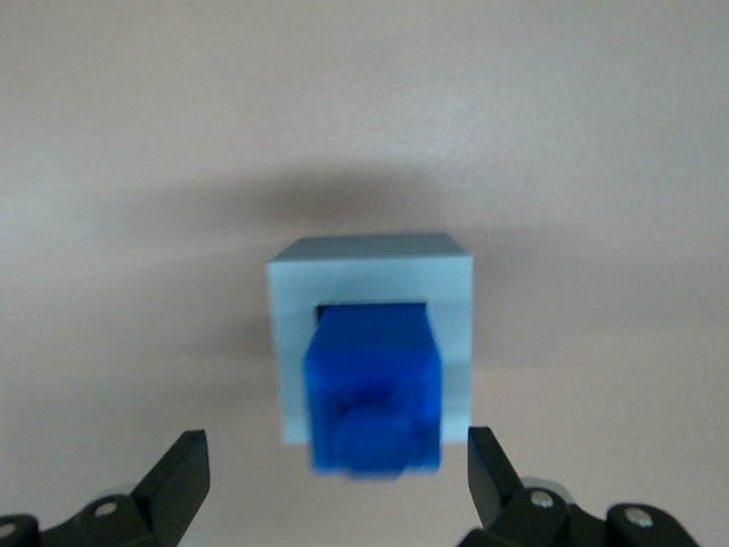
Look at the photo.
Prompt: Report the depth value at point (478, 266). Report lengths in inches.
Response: Around 10.9 in

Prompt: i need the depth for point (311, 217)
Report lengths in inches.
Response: Around 10.8 in

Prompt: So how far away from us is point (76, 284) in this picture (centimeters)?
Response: Around 28.6 cm

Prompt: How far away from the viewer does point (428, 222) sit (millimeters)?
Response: Around 273 mm

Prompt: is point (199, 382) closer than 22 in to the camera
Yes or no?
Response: Yes

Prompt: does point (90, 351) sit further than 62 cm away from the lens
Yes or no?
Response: No

